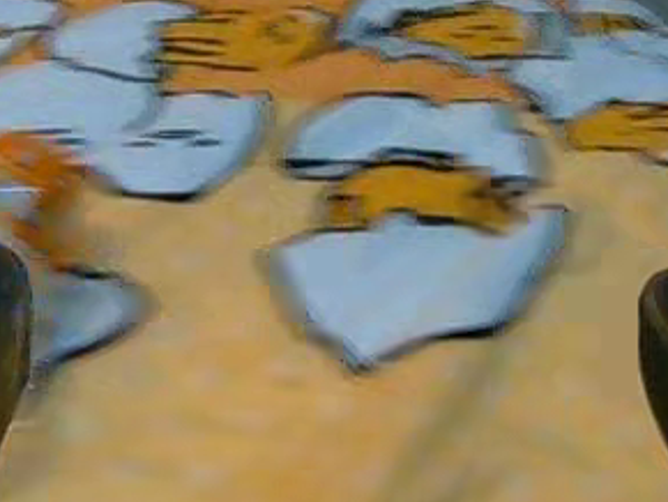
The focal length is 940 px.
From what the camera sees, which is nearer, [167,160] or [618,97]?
[167,160]

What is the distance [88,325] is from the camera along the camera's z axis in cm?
36.5

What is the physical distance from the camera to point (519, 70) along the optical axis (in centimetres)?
63.5

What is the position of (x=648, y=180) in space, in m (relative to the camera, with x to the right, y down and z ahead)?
(0.166, -0.038, 0.508)

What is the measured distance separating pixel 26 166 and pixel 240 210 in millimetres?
114

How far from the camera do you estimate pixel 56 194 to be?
0.37m

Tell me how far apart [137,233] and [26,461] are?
0.14m

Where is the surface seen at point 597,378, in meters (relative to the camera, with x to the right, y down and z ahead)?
(0.100, 0.048, 0.369)

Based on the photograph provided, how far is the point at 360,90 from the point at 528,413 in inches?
11.29

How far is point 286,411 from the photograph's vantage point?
338mm

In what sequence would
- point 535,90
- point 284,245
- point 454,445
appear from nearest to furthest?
point 454,445, point 284,245, point 535,90

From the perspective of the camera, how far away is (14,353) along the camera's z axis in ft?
0.33

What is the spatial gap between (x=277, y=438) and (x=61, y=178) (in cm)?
13.8

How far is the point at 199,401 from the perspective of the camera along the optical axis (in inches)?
13.40

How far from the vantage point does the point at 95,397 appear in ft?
1.11

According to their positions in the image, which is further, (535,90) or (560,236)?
(535,90)

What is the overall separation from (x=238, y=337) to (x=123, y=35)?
350mm

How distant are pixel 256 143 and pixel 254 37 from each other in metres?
0.18

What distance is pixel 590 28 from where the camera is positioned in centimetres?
72.8

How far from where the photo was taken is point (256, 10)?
719mm

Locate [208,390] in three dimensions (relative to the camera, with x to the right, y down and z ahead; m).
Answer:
(-0.047, 0.051, 0.346)

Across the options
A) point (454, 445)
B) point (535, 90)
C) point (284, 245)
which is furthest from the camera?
point (535, 90)

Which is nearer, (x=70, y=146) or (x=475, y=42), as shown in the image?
(x=70, y=146)
